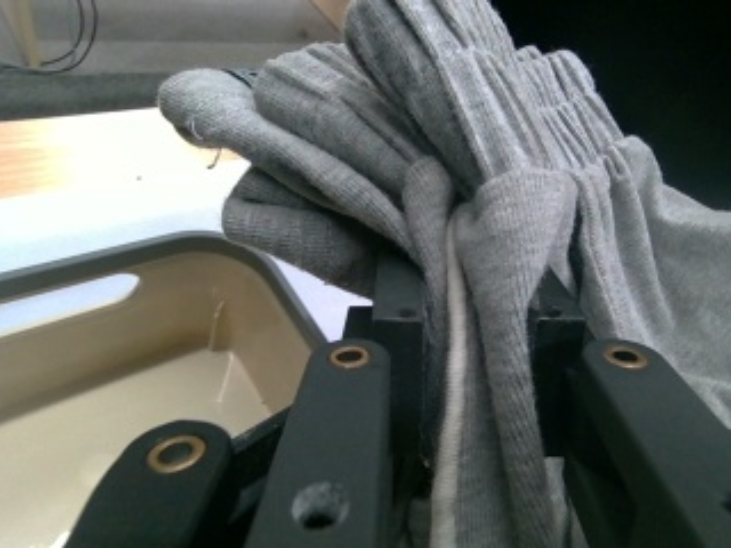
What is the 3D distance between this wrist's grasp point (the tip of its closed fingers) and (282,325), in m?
0.155

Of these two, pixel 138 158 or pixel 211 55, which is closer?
pixel 138 158

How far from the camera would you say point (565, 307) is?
0.082 meters

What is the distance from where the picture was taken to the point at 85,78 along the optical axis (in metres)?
1.450

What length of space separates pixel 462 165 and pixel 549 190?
17mm

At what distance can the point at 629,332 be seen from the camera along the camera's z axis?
0.103m

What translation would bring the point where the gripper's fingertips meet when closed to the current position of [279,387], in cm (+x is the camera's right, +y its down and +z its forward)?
(-6.4, 5.4, 16.0)

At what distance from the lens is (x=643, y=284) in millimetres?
125

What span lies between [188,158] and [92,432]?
9.92 inches

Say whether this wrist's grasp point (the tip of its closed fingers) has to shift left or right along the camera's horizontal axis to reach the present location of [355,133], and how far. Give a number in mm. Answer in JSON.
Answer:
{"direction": "left", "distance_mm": 21}

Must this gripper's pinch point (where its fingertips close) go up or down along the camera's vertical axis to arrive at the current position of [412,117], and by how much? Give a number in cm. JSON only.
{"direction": "up", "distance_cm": 4.1}

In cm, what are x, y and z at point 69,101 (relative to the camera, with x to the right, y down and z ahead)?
(-78.6, -46.1, 138.3)

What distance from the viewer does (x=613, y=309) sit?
10.1 centimetres

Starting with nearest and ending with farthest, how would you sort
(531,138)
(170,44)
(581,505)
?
(581,505) < (531,138) < (170,44)

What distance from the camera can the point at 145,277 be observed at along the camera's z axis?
9.97 inches

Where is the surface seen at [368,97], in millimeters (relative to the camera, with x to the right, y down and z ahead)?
(1, -40, 112)

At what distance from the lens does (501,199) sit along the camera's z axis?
0.090 m

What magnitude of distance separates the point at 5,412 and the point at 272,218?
8.73 inches

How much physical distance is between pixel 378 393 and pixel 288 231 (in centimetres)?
6.0

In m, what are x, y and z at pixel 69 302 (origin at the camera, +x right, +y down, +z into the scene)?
(-0.144, 0.014, 0.253)

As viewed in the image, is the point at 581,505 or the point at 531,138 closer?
the point at 581,505

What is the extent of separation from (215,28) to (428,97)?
197.8 cm

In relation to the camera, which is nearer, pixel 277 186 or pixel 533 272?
pixel 533 272

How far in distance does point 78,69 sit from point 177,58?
289mm

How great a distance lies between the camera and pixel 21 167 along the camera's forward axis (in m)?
0.382

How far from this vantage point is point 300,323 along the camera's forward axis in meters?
0.240

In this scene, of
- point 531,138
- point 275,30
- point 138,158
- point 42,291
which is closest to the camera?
point 531,138
